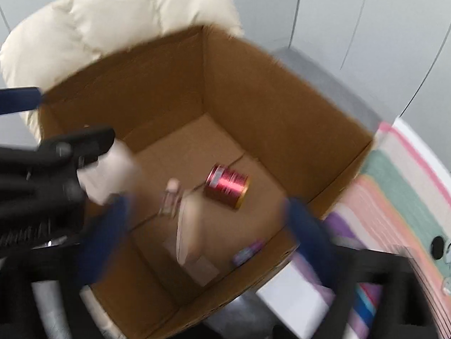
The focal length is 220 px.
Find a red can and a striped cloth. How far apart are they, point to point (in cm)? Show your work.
Red can: at (225, 186), depth ~ 32.4 cm
Striped cloth: at (380, 199), depth ~ 30.1 cm
Offset in the image plane ~ 29.6 cm
Depth offset = 32.4 - 30.1 = 2.3 cm
Total distance = sqrt(offset in the image plane**2 + depth offset**2) = sqrt(29.6**2 + 2.3**2) = 29.7 cm
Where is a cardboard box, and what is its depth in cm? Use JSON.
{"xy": [196, 98], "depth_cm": 43.8}
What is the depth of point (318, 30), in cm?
112.5
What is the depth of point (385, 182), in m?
0.319
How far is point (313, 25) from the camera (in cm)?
114.3
